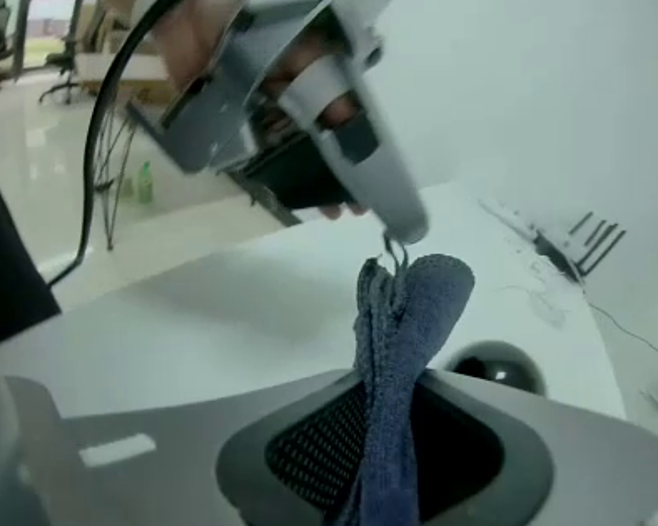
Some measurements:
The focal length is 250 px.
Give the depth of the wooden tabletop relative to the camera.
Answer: Not found.
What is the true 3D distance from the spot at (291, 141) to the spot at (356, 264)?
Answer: 18.7 cm.
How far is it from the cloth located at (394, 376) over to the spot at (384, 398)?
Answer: 0.9 cm.
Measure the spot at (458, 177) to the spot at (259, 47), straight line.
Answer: 99.6 cm.
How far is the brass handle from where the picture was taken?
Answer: Brass handle not visible.
